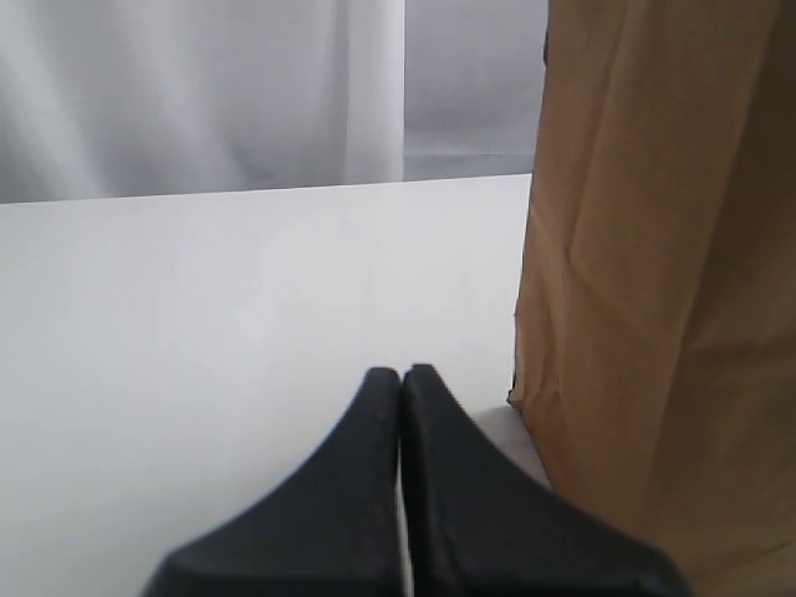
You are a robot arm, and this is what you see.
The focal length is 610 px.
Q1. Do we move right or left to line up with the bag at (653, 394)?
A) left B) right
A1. B) right

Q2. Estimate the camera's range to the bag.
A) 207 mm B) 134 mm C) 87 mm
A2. A) 207 mm

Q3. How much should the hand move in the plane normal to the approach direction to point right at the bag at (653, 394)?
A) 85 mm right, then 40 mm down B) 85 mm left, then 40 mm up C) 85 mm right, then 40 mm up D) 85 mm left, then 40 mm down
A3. A) 85 mm right, then 40 mm down

